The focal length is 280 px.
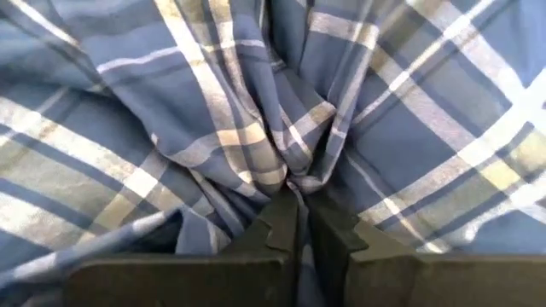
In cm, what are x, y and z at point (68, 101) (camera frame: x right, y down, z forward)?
(-6.1, -1.5, 8.1)

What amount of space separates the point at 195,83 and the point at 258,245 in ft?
0.16

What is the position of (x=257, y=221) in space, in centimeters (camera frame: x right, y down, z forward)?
(-0.4, 1.8, 7.4)

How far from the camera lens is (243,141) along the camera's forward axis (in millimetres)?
87

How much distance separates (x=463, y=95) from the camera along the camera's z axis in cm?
8.3

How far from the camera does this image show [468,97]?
83mm

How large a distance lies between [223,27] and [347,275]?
7.4 centimetres

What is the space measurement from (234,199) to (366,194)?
0.148 ft

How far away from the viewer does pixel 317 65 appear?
0.09 m

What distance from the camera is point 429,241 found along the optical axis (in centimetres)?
9.2

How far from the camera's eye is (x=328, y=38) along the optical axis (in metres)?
0.09

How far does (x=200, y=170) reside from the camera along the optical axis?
86 millimetres

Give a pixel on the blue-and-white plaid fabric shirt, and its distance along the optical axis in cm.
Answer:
[281,128], 8.8 cm

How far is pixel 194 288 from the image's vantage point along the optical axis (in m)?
0.03

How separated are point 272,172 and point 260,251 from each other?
0.121ft
